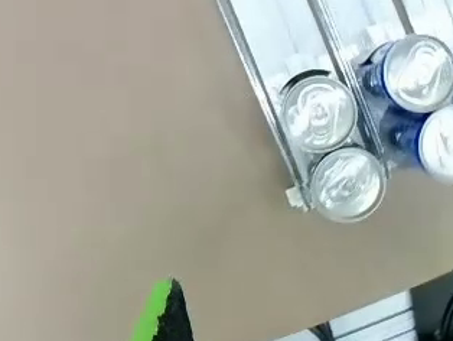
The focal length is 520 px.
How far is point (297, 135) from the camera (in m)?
0.356
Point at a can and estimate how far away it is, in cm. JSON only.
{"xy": [410, 71], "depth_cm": 33.6}
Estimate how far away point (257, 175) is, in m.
0.484
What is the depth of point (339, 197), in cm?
36.1
